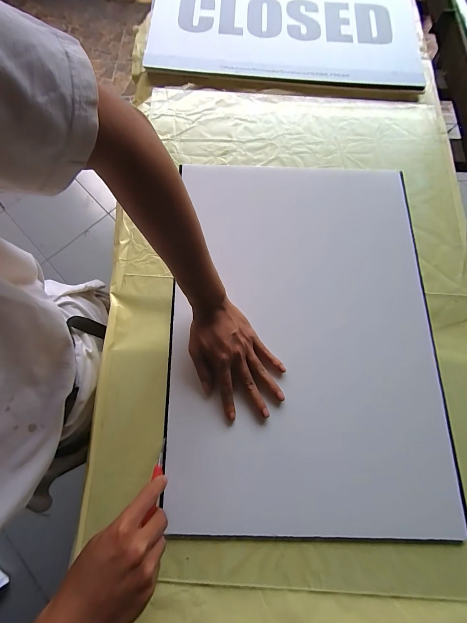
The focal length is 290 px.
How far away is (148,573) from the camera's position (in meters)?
0.30

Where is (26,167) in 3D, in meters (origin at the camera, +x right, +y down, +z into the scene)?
(-0.160, -0.111, 0.200)

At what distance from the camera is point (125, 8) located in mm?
1841

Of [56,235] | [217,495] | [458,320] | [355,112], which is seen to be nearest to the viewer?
[217,495]

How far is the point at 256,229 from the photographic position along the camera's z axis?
593 millimetres

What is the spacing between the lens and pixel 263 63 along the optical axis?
59.5 cm

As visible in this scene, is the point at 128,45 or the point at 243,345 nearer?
the point at 243,345

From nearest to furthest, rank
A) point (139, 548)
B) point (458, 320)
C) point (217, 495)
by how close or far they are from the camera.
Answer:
1. point (139, 548)
2. point (217, 495)
3. point (458, 320)

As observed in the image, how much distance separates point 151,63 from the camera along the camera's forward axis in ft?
1.80

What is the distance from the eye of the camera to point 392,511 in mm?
435

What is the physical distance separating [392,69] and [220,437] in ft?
2.62

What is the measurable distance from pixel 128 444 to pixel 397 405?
414 mm

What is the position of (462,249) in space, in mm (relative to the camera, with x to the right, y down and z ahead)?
(403, -113, 549)

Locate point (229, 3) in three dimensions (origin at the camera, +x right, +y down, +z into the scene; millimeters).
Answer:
(-14, -704, 614)

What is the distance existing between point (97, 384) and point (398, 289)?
20.81 inches

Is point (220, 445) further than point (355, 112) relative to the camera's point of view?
No

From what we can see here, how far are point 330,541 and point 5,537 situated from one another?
1.40 m

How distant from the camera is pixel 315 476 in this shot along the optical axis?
1.480 feet

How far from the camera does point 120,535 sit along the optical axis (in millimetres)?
297

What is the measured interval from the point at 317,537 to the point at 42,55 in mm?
588

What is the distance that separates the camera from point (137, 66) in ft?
1.89

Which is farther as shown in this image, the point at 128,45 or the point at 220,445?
the point at 128,45

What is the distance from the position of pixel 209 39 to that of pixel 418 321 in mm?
713
